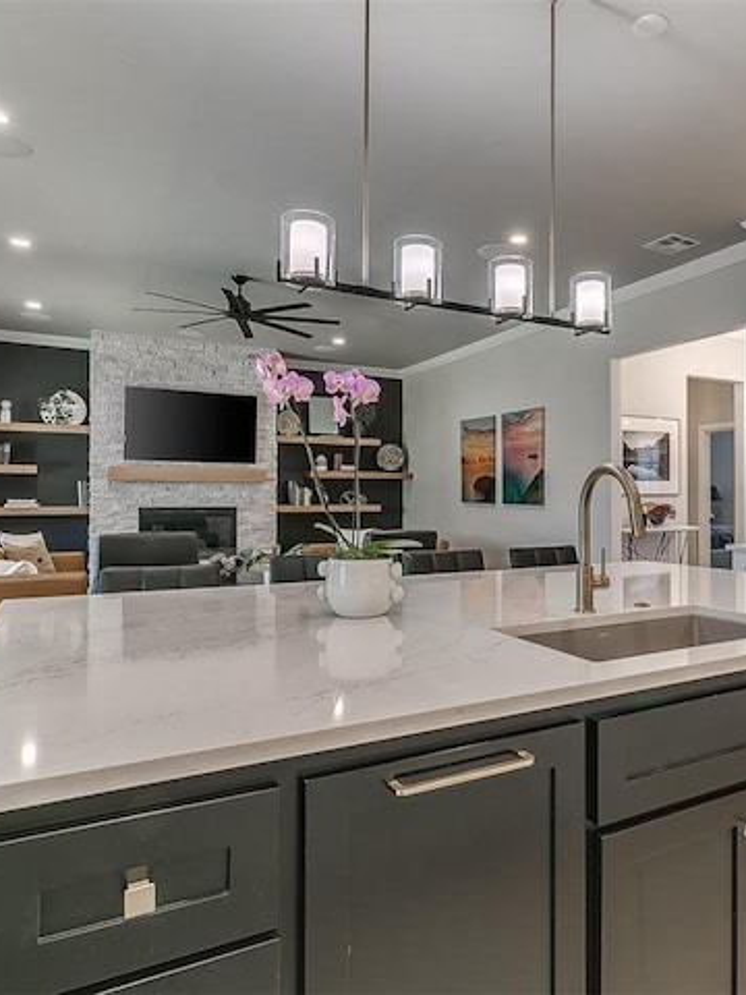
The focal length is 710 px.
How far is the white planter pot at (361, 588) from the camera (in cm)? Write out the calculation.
Edges: (318, 591), (404, 592)
True size ~ 20.8 cm
Size in pixels = sqrt((404 - 318)**2 + (592 - 591)**2) = 86 px
Depth = focal length * true size / size in pixels = 710 * 20.8 / 86 = 171.7 cm
